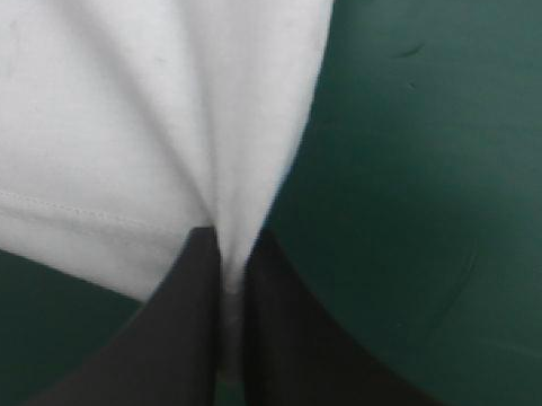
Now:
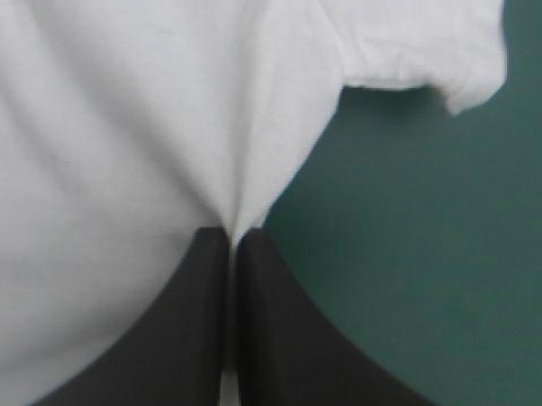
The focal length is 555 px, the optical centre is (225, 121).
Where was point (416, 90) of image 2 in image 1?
out of view
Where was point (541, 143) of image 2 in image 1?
out of view
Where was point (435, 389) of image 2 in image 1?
out of view
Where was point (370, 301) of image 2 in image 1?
out of view
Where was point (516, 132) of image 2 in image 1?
out of view
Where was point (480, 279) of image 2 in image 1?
out of view
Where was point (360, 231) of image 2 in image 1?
out of view
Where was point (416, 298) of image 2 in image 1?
out of view
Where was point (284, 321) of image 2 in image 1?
on the gripper
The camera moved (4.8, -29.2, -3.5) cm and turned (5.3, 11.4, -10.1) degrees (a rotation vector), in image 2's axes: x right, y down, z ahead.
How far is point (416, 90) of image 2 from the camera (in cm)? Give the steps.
Same point in image 1: out of view, so can't triangulate
Depth by eye: about 22.3 cm
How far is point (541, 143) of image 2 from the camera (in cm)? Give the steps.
Same point in image 1: out of view, so can't triangulate
Depth by eye: about 22.0 cm
